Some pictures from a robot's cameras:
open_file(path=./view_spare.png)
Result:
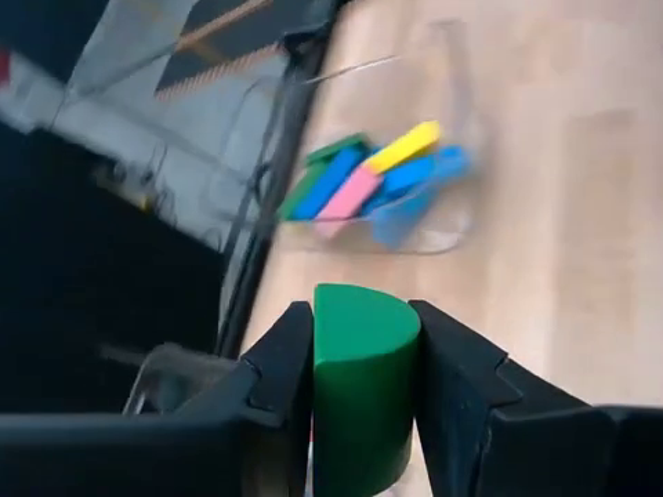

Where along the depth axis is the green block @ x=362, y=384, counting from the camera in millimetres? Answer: ~82 millimeters
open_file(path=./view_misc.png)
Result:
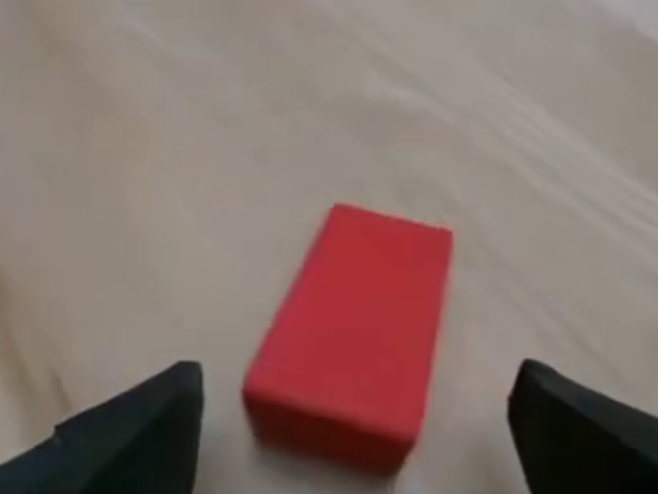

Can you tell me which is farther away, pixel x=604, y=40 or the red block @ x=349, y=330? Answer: pixel x=604, y=40
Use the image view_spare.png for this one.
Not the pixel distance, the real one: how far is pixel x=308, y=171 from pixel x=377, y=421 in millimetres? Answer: ~431 millimeters
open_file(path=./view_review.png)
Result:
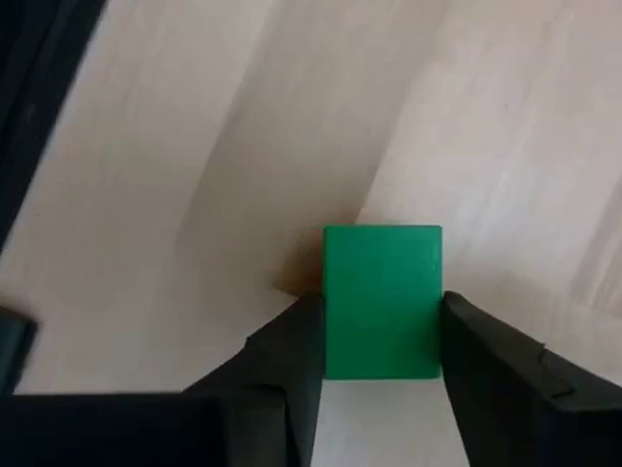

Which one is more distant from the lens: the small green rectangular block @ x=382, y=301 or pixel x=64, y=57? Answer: pixel x=64, y=57
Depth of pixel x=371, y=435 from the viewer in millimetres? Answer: ~120 millimeters
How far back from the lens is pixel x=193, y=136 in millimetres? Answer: ~122 millimeters
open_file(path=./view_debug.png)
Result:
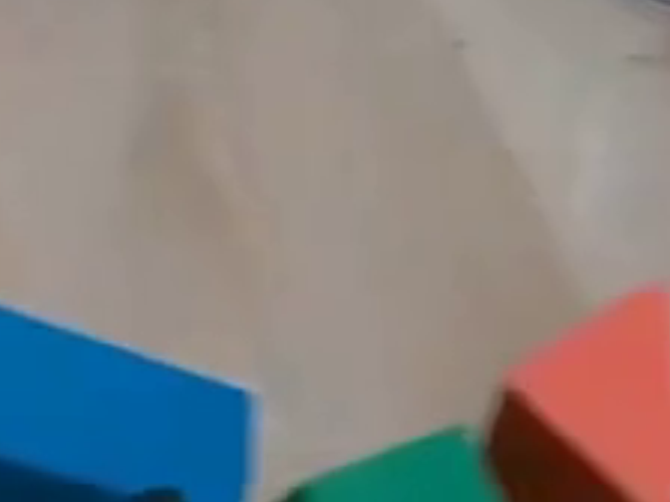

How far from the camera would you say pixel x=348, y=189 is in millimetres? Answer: ~227 millimeters
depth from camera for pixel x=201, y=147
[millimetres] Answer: ~232 millimeters
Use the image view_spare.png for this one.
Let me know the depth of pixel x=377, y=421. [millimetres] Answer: ~86 millimeters
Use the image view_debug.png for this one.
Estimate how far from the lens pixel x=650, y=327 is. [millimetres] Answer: ~167 millimeters
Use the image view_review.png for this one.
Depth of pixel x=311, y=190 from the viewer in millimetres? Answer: ~120 millimeters
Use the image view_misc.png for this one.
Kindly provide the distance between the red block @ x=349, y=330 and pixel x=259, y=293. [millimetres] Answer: ~33 millimeters
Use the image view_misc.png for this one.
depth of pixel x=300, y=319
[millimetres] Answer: ~112 millimeters
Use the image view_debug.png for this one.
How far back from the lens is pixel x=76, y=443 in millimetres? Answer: ~153 millimeters
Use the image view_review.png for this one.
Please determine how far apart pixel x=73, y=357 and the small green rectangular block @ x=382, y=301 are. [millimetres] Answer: ~91 millimeters
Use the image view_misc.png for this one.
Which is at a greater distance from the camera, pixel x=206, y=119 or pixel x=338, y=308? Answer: pixel x=206, y=119
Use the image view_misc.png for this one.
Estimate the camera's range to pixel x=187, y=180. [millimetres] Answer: ~155 millimeters
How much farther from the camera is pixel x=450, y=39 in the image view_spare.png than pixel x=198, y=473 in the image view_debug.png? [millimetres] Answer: 343 millimeters
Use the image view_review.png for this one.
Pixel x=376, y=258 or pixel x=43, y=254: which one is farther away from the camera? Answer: pixel x=43, y=254
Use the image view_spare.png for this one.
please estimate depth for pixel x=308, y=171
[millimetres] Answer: ~499 millimeters
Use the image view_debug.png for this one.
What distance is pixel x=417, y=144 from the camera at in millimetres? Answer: ~243 millimeters
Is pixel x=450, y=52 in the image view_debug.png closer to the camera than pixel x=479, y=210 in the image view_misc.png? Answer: no
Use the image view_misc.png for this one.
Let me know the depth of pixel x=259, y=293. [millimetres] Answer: ~137 millimeters
